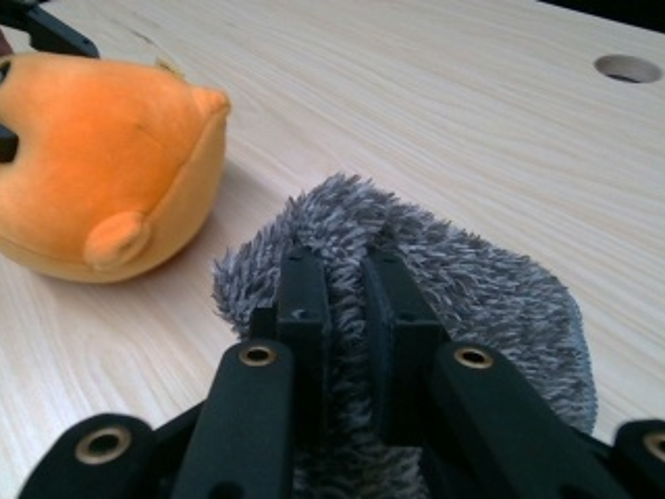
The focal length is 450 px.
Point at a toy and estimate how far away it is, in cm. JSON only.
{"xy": [90, 156], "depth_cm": 20.0}
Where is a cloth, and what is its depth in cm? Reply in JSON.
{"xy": [497, 281], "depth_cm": 11.6}
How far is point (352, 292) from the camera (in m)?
0.098
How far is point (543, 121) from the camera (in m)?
0.328
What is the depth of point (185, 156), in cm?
21.5
